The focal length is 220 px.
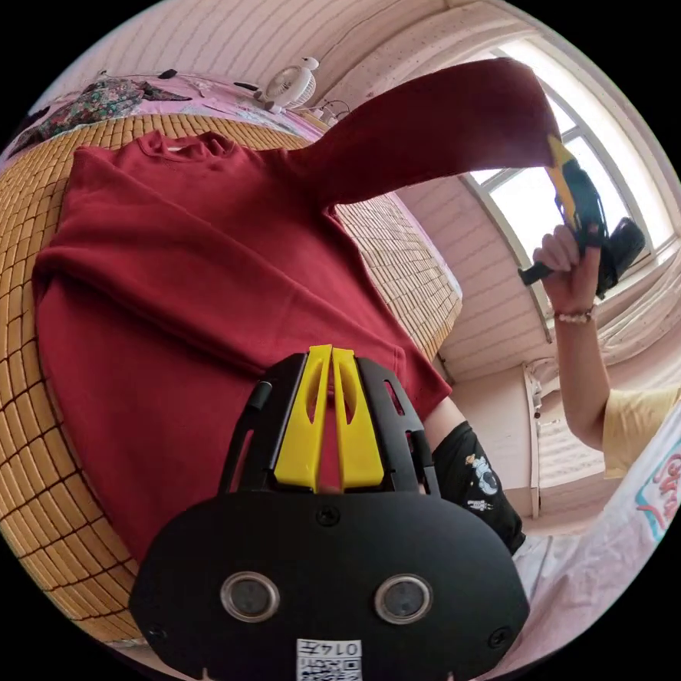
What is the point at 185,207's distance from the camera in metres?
0.213

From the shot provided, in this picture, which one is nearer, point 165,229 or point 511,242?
point 165,229

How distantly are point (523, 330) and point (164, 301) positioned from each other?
190.2 cm

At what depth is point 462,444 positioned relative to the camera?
30.6 centimetres

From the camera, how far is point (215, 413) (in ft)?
0.530

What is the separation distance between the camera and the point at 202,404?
0.157 meters

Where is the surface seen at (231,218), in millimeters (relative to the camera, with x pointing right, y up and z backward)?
(-152, 174, -254)

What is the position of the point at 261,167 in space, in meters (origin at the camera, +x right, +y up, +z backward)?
(-0.155, 0.349, -0.335)

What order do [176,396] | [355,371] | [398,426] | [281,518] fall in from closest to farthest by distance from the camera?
[281,518], [398,426], [355,371], [176,396]

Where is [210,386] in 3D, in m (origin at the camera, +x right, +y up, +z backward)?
(-0.115, -0.041, -0.168)

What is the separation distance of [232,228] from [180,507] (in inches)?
12.49

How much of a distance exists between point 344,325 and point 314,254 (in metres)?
0.128

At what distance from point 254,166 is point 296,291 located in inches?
12.26

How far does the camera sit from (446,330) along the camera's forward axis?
0.610m

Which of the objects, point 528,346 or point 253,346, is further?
point 528,346

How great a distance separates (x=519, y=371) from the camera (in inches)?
52.22

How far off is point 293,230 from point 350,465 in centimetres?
34.7

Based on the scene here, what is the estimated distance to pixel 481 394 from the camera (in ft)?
4.870

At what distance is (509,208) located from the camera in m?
1.160

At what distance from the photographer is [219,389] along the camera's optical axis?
0.172m

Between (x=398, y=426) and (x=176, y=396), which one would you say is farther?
(x=176, y=396)

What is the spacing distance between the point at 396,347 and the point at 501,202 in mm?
1771

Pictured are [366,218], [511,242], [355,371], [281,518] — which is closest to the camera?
[281,518]
